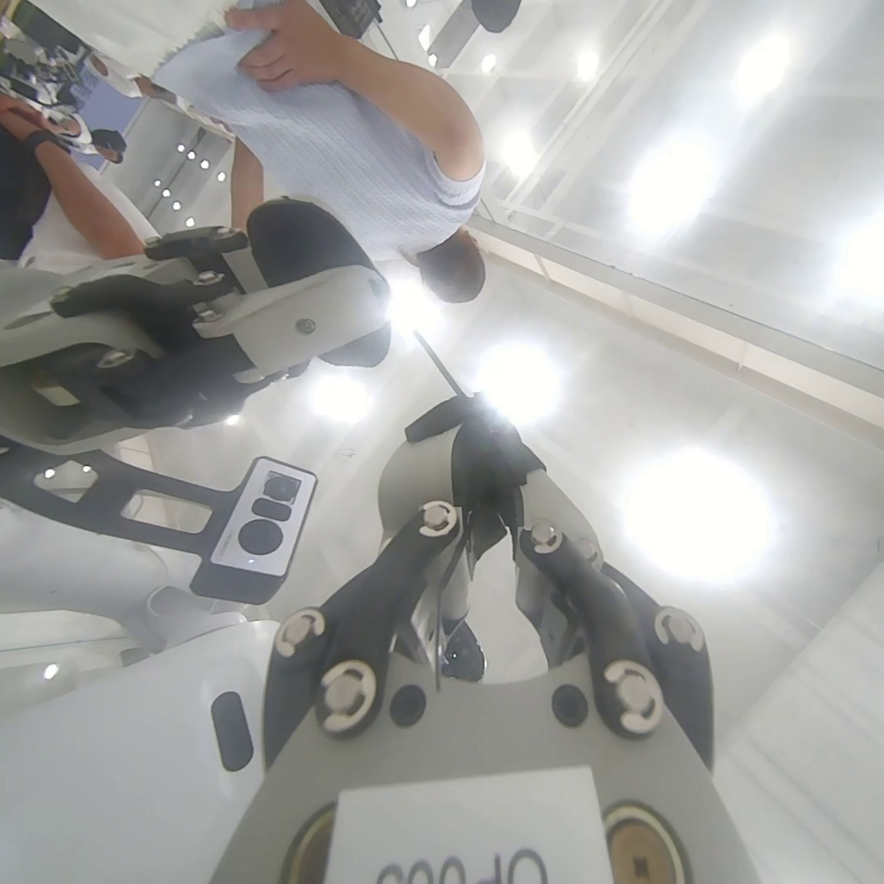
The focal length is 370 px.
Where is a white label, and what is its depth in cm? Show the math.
Pixel: (535, 827)
Endpoints: (335, 825), (602, 825)
Size in pixels = 602 - 335 = 267 px
Physical size: about 3.5 cm
Distance from the camera = focal length * physical size / size in pixels = 370 * 3.5 / 267 = 4.9 cm
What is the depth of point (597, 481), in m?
5.243
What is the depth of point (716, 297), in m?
4.437
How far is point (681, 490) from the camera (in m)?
4.779
